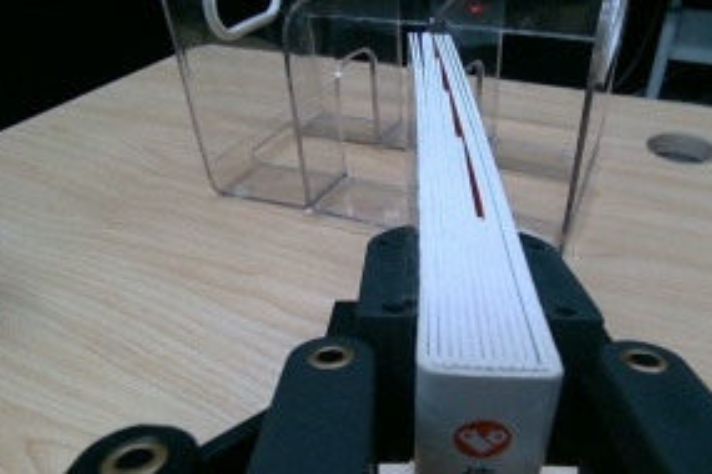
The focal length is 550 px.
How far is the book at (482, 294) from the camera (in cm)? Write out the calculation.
Real size ≈ 1.7 cm
Endpoints: (419, 294), (537, 294)
Apparent size = 537 − 419 = 118 px
Distance = focal length × real size ÷ apparent size = 550 × 1.7 ÷ 118 = 7.9 cm
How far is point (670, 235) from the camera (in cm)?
32.2
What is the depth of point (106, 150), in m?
0.441
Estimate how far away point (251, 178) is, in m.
0.391
